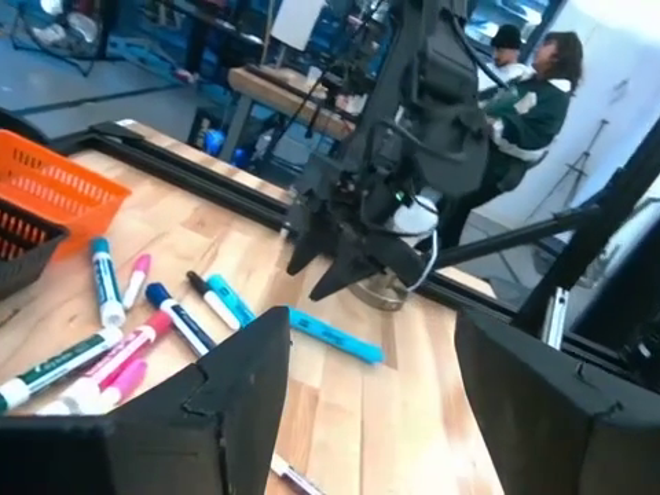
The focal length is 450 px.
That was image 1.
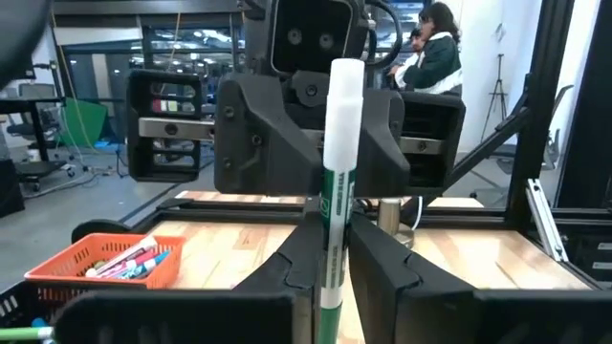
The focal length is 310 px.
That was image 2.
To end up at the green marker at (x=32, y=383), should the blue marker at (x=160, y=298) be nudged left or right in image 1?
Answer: left
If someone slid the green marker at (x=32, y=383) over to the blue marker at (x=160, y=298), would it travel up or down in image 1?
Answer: up
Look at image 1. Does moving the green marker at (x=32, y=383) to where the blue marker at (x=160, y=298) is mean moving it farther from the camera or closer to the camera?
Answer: farther
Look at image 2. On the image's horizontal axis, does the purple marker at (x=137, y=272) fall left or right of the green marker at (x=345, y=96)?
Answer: left
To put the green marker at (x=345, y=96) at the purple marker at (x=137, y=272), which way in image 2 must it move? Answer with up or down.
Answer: down
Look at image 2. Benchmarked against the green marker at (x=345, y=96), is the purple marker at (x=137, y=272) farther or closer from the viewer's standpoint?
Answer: farther
